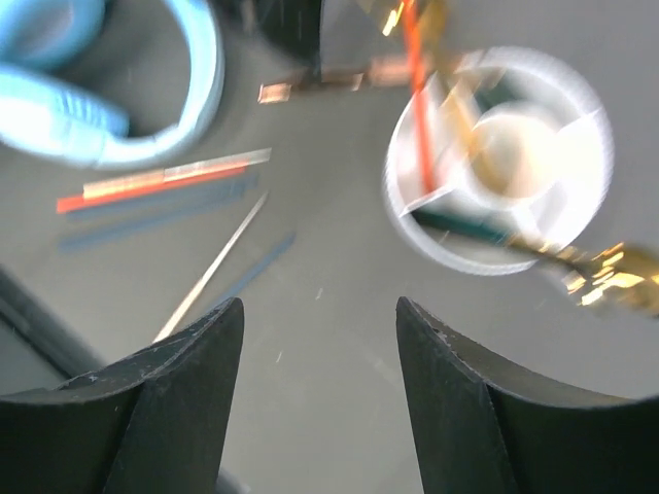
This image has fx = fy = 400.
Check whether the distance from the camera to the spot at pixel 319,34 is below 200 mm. No.
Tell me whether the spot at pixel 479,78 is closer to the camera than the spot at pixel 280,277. Yes.
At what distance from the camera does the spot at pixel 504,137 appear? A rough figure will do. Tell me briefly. Close to 265 mm.
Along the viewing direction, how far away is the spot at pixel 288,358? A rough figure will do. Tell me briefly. It's roughly 385 mm from the lens.
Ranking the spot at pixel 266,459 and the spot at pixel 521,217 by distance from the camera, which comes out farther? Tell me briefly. That's the spot at pixel 266,459.
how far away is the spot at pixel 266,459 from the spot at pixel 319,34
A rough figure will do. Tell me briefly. The distance is about 375 mm.
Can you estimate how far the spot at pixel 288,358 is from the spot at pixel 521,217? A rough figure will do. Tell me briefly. I'd say 238 mm.
